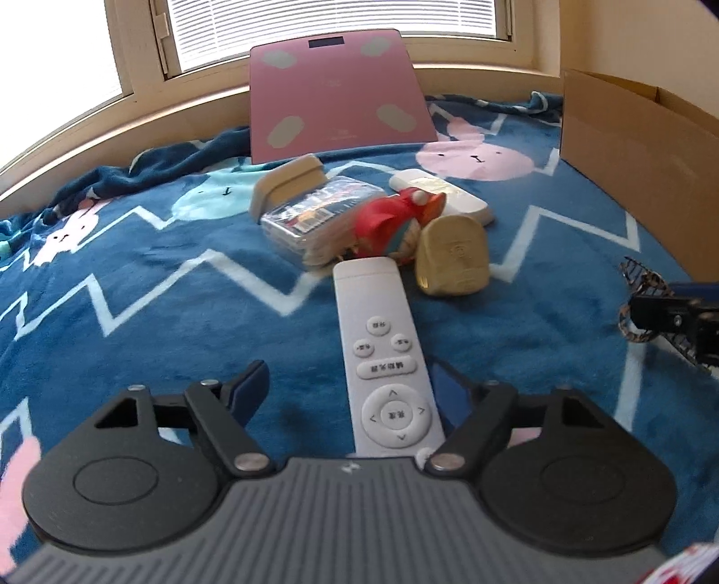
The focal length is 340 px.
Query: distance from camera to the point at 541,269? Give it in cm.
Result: Approx. 21.4 cm
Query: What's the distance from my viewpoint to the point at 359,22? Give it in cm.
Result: Approx. 48.6 cm
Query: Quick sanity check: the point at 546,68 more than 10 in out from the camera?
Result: Yes
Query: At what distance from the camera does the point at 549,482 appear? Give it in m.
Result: Approx. 0.048 m
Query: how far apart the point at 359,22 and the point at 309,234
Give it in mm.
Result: Approx. 533 mm
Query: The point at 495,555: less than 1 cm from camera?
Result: No
